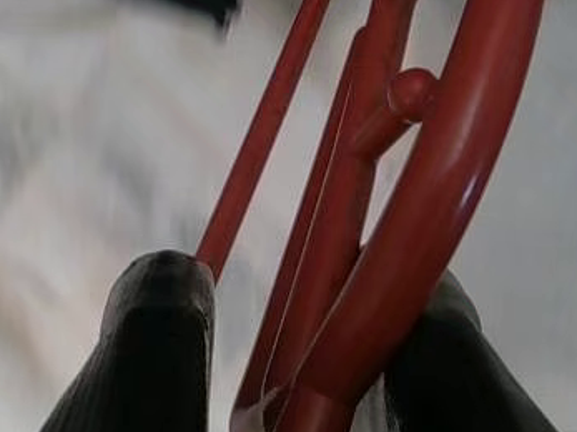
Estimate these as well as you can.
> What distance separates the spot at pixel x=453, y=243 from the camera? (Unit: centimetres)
Estimated at 6.5 centimetres.
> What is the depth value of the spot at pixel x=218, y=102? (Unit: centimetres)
The depth is 64.5 centimetres.
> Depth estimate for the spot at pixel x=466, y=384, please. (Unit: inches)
Approximately 2.5 inches.
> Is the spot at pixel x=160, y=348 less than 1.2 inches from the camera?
No.
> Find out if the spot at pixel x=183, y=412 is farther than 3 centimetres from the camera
Yes.
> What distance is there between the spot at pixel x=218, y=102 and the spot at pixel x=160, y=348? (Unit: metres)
0.595 metres
